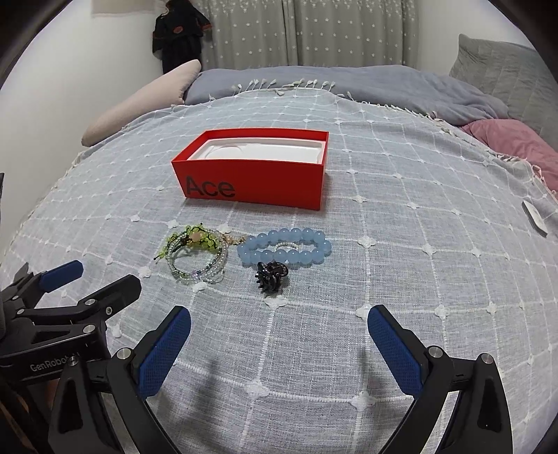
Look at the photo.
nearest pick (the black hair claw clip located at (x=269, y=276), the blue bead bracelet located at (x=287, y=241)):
the black hair claw clip
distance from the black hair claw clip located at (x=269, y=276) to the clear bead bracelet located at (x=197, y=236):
3 inches
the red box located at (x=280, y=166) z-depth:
8 inches
